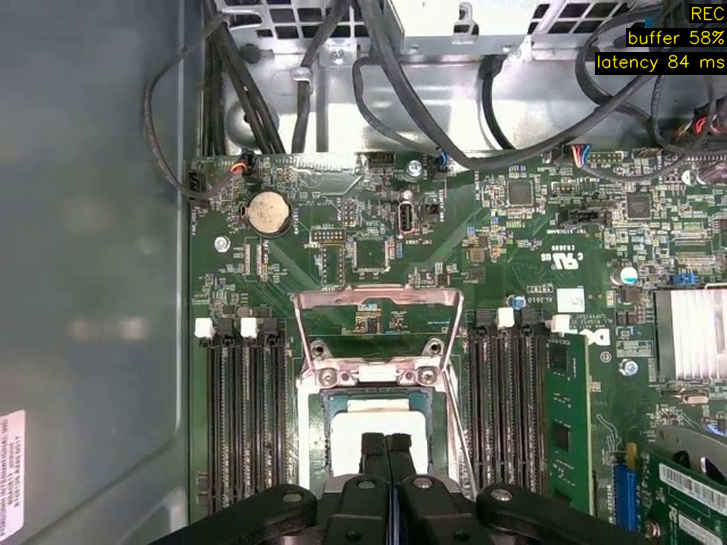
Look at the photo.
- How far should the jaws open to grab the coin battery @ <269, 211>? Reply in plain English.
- 2.2 centimeters
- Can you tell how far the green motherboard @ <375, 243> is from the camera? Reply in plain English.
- Close to 21.9 centimeters.
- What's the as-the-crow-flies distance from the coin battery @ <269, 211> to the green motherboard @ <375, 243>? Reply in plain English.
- It's about 5.3 centimeters.
